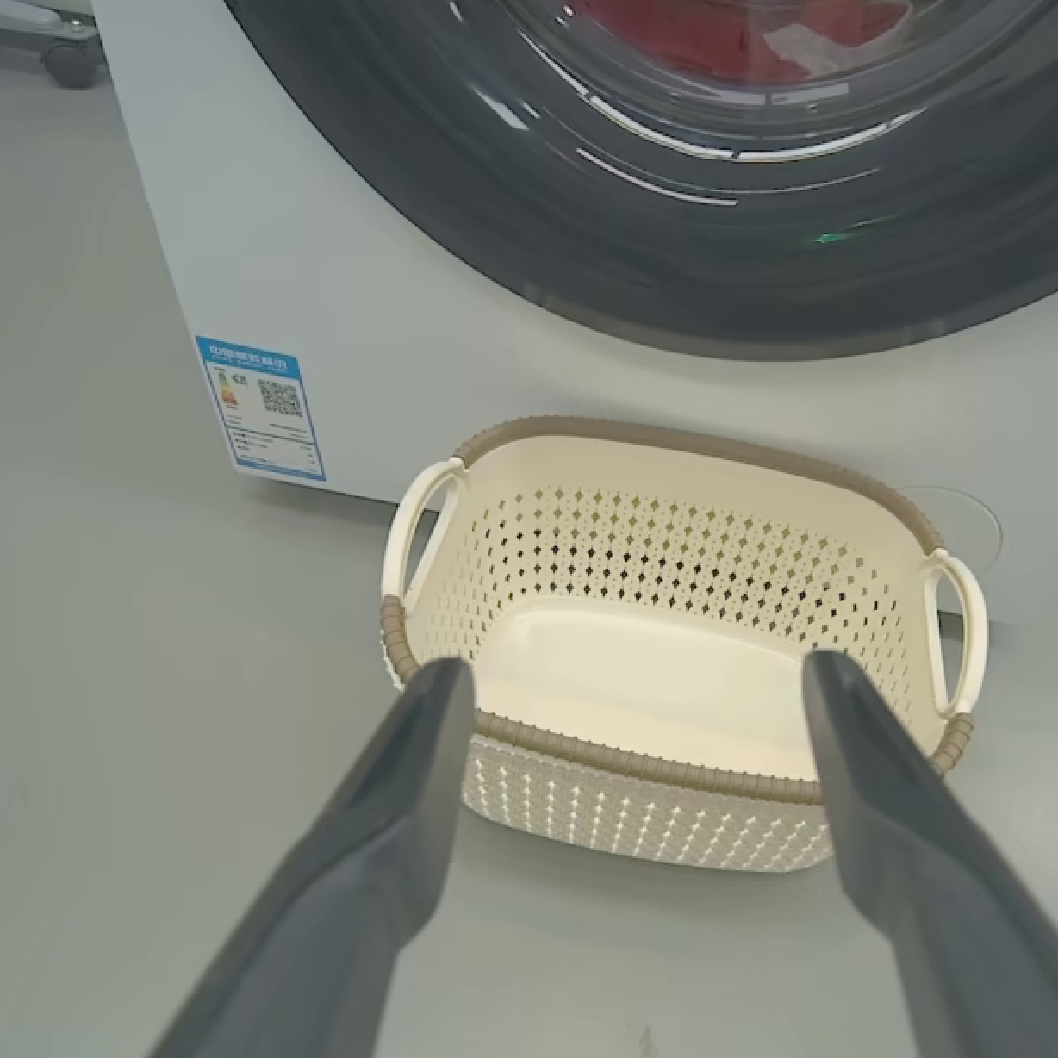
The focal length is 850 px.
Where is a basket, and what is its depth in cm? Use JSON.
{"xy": [645, 566], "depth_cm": 55.2}
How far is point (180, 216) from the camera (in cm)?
44.3
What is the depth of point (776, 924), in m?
0.46
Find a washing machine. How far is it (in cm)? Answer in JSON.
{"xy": [867, 195], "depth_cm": 36.0}
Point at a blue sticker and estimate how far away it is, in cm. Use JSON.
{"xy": [254, 376], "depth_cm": 51.5}
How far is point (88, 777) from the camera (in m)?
0.46
